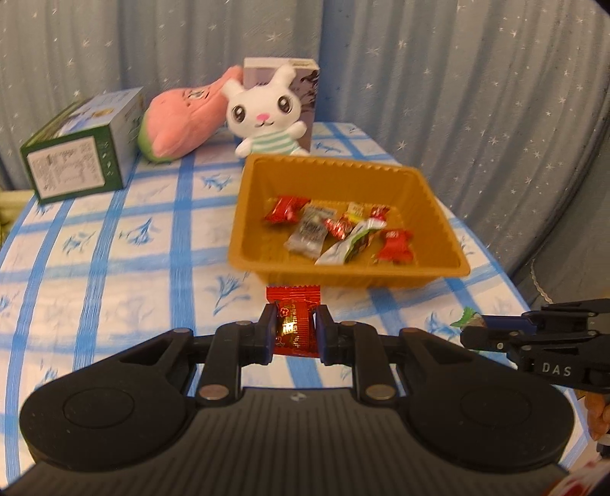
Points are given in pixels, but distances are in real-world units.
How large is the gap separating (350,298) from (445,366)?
0.867ft

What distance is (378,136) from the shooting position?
75.0cm

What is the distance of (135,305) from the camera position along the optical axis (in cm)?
28.4

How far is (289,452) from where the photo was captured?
1.68 inches

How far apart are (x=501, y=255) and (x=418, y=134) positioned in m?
0.787

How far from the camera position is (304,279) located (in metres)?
0.313

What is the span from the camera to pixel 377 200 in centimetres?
44.5

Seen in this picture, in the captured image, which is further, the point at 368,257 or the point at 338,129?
the point at 338,129

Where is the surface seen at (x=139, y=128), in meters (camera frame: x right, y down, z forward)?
(-0.307, -0.219, 0.461)

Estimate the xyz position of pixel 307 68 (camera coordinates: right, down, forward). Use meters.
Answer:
(0.016, -0.304, 0.436)

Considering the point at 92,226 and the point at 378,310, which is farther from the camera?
the point at 92,226

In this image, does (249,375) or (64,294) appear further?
(64,294)

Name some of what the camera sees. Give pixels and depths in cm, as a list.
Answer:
- orange tray (343, 273): 27.1 cm
- white bunny plush (266, 114): 41.0 cm
- grey box (305, 76): 44.6 cm
- red candy packet (294, 324): 14.8 cm
- blue-checked tablecloth (114, 248): 33.5 cm
- pink plush (183, 118): 44.6 cm

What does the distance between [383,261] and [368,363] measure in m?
0.303

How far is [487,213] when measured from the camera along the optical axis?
1.022 metres

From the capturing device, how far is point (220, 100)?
0.458 metres

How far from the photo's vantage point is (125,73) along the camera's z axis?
23.13 inches

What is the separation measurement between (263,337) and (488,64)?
944mm
